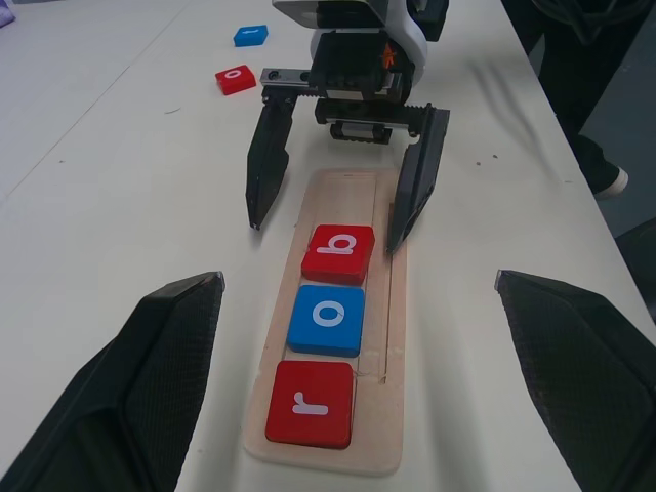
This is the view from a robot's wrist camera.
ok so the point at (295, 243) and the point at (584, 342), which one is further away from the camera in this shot Checking the point at (295, 243) against the point at (584, 342), the farther from the camera turns out to be the point at (295, 243).
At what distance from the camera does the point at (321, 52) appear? The point at (321, 52) sits 19.3 centimeters from the camera.
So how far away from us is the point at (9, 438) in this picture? The distance between the lens and the point at (9, 438) is 17.3 centimeters.
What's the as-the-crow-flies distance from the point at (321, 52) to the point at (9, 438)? From the point at (321, 52) to the point at (9, 438) it is 22.3 centimeters.
